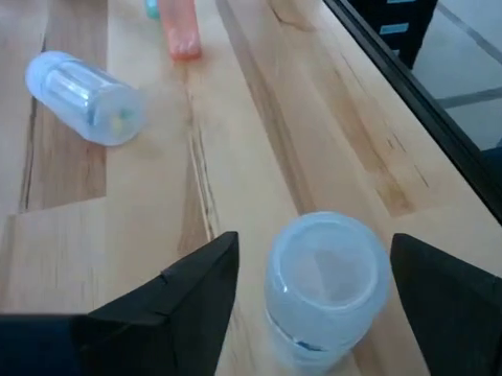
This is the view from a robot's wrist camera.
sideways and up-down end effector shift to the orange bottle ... 8 centimeters to the left, 7 centimeters up
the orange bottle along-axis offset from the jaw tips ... 16 centimeters
